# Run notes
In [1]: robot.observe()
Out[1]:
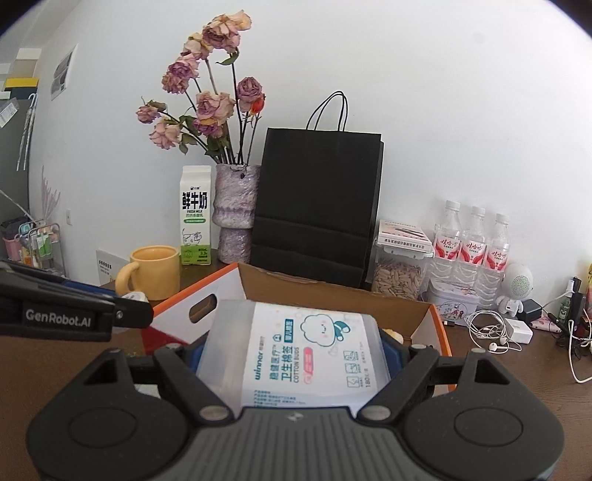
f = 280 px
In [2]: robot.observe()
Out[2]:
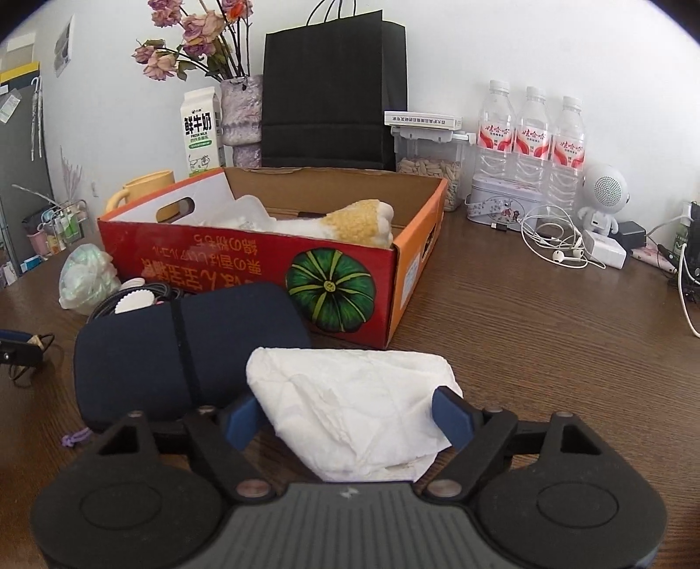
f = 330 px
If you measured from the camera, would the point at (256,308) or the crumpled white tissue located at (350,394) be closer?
the crumpled white tissue located at (350,394)
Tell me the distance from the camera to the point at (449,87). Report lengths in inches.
17.5 inches
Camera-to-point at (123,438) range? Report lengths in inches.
2.7 inches
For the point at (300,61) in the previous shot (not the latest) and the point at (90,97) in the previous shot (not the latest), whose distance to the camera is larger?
the point at (90,97) in the previous shot (not the latest)
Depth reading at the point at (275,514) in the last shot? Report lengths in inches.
1.9 inches
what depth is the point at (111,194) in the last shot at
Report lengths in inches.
44.5 inches
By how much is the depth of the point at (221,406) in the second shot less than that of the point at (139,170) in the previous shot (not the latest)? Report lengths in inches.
27.7 inches
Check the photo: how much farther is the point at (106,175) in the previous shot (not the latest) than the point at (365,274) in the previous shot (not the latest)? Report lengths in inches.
15.4 inches
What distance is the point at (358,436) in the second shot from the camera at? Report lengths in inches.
4.6 inches
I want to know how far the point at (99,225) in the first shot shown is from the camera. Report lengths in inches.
41.1 inches
